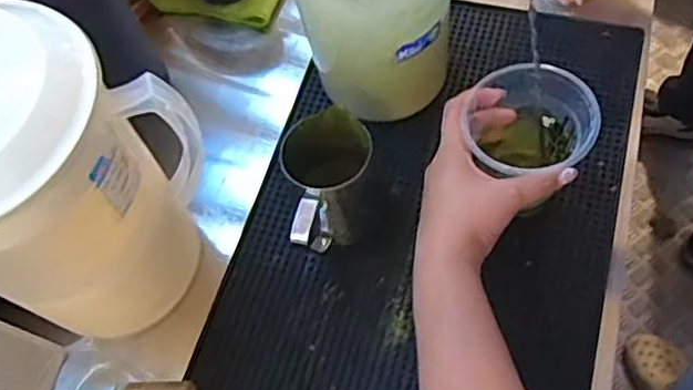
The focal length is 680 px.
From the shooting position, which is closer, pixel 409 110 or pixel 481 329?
pixel 481 329

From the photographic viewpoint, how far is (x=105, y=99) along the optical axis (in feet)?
1.41

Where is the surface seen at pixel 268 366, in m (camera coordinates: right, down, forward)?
(-0.058, 0.130, 0.516)

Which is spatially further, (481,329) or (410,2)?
(410,2)

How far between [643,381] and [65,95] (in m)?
1.12

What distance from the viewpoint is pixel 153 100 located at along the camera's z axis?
41.9 cm

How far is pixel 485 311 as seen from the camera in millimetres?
406

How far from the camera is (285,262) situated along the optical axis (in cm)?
55.0

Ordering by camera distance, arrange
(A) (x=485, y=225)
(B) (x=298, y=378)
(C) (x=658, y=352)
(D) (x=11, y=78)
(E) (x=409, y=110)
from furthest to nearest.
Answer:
(C) (x=658, y=352) > (E) (x=409, y=110) > (B) (x=298, y=378) > (A) (x=485, y=225) > (D) (x=11, y=78)

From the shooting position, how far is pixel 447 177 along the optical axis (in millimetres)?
462

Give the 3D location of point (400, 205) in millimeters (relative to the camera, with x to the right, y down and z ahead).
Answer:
(47, 10, 580)

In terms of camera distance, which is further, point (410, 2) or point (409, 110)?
point (409, 110)

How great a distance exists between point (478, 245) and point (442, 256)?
27 mm

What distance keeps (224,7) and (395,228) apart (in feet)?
1.00

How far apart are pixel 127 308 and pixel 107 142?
6.11 inches

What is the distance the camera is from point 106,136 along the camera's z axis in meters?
0.41

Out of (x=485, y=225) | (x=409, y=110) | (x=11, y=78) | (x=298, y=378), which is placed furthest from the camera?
(x=409, y=110)

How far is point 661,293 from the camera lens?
50.74 inches

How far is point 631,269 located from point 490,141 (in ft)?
3.10

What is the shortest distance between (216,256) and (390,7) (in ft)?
0.99

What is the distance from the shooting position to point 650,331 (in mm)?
1253

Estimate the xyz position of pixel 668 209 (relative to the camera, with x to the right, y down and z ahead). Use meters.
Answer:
(0.664, 0.031, 1.355)

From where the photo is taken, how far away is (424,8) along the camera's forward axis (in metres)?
0.50
